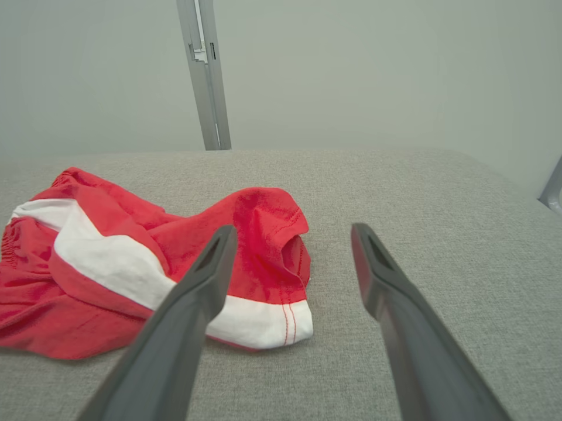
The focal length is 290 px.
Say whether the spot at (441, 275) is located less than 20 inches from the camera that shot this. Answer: Yes
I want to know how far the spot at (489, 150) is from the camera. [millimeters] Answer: 778
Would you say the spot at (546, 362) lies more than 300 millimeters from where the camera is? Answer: No
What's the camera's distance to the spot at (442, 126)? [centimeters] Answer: 74
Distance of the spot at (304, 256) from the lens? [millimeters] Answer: 224
